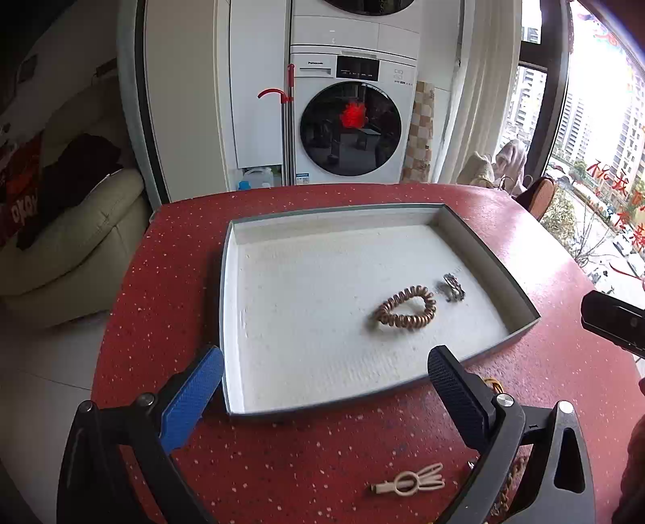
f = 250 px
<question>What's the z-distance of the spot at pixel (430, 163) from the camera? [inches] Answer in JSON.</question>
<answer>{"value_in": 50.0}</answer>
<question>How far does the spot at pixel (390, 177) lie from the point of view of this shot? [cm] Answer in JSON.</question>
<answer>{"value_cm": 124.6}</answer>
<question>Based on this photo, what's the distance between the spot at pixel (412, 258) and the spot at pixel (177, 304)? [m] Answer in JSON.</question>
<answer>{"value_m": 0.267}</answer>
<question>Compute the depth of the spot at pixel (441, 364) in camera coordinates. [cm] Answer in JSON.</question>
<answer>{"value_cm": 9.3}</answer>
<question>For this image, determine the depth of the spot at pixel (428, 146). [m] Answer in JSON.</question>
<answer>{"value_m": 1.172}</answer>
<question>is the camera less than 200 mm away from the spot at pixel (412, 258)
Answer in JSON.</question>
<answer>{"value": false}</answer>
